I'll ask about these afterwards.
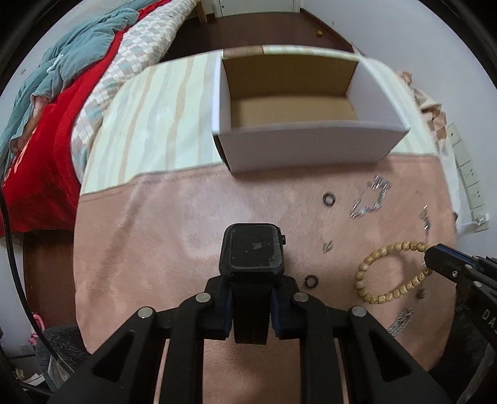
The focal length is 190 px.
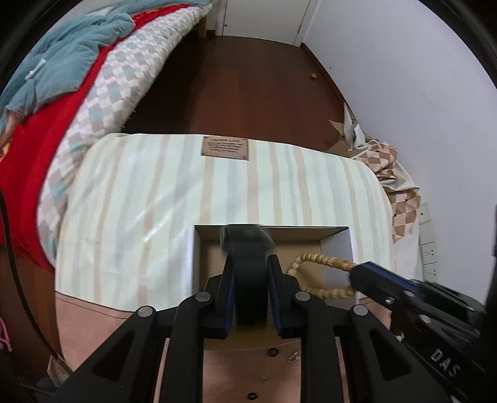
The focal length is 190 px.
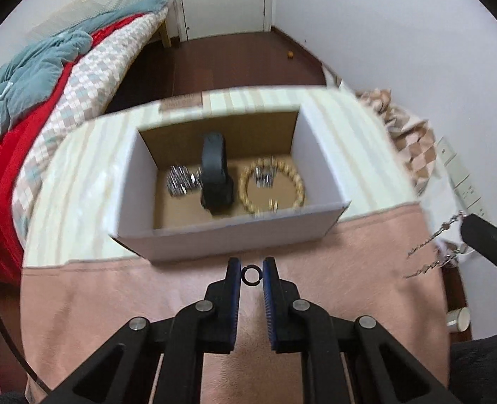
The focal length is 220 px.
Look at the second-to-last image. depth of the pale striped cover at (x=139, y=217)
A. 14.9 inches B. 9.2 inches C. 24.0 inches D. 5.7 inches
B
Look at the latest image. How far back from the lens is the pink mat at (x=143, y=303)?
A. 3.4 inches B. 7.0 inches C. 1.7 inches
B
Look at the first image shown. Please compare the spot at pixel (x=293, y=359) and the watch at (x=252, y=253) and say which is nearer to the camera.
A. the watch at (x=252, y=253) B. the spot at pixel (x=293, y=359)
A
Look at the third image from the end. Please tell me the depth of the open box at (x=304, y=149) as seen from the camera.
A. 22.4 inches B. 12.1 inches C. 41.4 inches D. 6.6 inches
D
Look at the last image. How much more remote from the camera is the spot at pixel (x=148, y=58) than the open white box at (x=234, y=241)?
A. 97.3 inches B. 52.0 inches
B
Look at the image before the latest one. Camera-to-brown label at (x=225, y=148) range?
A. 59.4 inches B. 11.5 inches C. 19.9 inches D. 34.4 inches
B
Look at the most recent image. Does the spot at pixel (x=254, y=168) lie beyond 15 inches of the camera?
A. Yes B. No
B
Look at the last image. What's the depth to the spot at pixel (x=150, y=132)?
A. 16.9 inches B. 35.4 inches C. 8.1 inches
C
